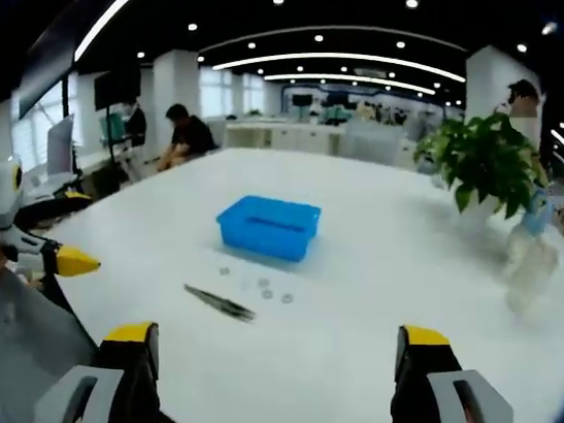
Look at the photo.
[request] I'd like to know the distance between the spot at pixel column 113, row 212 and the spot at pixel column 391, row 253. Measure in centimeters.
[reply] roughly 67.6 cm
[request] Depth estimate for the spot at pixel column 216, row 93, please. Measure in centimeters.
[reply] It's roughly 451.6 cm from the lens.
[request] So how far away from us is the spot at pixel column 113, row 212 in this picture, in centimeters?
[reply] It's about 46.1 cm away.
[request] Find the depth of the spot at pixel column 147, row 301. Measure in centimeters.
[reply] It's about 24.6 cm away.
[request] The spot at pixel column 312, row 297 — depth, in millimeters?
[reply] It's 286 mm away.
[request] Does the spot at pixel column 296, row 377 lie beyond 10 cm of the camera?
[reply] yes
